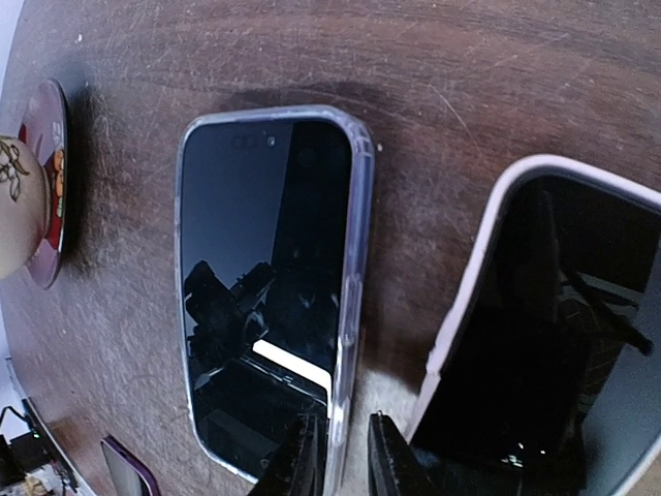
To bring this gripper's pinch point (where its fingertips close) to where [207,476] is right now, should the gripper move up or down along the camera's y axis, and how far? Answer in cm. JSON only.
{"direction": "down", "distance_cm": 7.9}

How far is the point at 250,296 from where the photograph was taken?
116 mm

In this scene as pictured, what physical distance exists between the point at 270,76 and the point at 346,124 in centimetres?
4.5

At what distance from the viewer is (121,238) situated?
165mm

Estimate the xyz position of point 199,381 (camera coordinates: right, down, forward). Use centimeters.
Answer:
(-5.8, 5.8, 13.4)

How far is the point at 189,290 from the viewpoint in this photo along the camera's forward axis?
0.129 meters

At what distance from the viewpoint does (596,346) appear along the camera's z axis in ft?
0.231

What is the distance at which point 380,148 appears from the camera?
0.100m

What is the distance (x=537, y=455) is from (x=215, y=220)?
0.426 ft

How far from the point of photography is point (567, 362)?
75 mm

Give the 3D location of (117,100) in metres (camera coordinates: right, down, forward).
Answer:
(-0.123, -0.081, 0.159)

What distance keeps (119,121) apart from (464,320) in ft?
0.623

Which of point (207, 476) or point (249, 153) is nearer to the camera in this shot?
point (249, 153)

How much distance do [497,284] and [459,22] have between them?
2.99 inches

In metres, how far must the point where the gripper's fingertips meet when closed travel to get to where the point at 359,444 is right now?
0.030

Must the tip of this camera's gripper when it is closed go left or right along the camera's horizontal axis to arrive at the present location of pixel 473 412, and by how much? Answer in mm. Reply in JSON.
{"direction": "right", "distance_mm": 38}

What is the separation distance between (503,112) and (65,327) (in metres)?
0.326

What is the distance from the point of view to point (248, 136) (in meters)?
0.107

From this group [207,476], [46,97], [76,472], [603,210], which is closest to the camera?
[603,210]

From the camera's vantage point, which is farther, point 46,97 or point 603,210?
point 46,97

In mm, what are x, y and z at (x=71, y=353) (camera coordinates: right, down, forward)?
(-225, 92, 230)

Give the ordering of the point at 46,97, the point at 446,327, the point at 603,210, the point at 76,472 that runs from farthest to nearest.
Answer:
the point at 76,472 → the point at 46,97 → the point at 446,327 → the point at 603,210

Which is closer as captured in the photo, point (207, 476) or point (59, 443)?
point (207, 476)

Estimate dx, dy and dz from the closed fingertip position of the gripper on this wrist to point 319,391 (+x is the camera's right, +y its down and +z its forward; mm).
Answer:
(-7, -7, 16)

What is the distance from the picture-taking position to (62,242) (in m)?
0.172

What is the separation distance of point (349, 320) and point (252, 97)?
0.279 ft

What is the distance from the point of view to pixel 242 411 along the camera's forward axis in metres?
0.125
